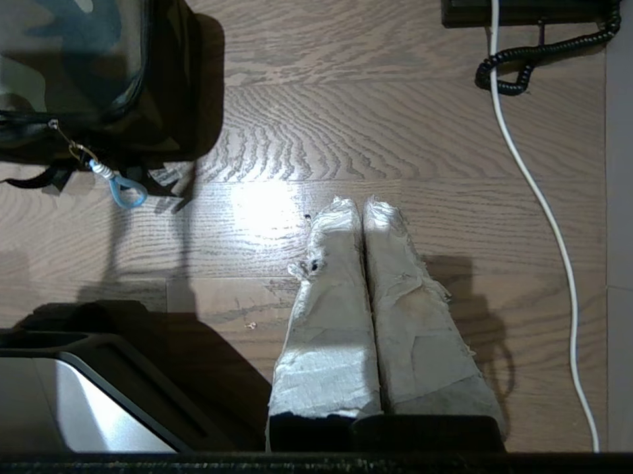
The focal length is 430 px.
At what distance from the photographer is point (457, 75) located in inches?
22.46

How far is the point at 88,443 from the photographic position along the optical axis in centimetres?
34.1

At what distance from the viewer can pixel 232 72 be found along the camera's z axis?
58.8 centimetres

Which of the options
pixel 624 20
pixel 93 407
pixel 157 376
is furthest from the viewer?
pixel 624 20

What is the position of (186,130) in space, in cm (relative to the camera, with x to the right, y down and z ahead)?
(-16.7, -13.7, 54.6)

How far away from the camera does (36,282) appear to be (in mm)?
605

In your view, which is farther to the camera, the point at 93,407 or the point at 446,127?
the point at 446,127

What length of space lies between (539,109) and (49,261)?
2.328 feet

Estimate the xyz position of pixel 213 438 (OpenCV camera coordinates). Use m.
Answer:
(-0.098, 0.192, 0.403)

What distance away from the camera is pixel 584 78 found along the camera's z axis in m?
0.559

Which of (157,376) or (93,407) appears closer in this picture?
(93,407)

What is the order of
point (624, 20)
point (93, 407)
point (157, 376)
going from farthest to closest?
point (624, 20) → point (157, 376) → point (93, 407)

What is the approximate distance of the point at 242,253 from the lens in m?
0.591

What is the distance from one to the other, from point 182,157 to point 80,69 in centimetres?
18.7

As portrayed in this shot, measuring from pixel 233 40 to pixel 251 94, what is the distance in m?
0.079

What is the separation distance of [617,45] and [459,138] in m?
0.225

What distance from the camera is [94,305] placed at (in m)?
0.550

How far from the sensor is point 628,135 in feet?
1.686

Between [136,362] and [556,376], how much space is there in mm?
533

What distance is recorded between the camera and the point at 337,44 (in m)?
0.580

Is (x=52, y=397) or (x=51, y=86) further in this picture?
(x=51, y=86)

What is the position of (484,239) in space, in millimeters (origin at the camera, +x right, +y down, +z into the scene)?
(228, 4, 571)

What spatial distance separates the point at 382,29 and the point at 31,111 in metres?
0.431
